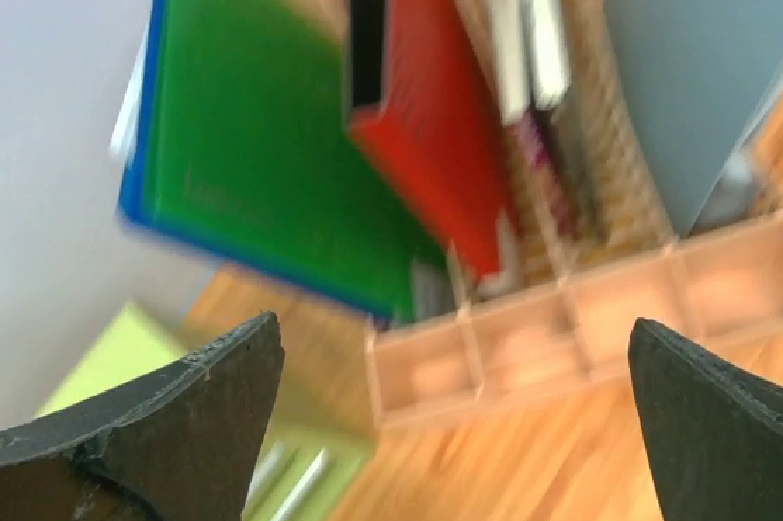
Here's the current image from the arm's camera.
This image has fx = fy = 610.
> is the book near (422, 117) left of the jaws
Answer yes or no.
Yes
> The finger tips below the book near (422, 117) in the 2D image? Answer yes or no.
Yes
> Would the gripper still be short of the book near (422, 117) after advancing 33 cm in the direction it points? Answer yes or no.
No
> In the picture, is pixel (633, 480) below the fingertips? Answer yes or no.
Yes
